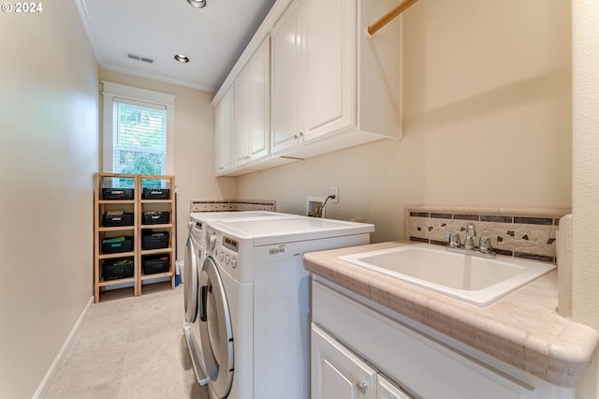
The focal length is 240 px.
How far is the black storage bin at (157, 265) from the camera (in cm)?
292.6
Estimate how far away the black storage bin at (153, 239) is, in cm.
292.0
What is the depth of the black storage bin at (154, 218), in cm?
294.3
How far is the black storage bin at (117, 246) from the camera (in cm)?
274.4
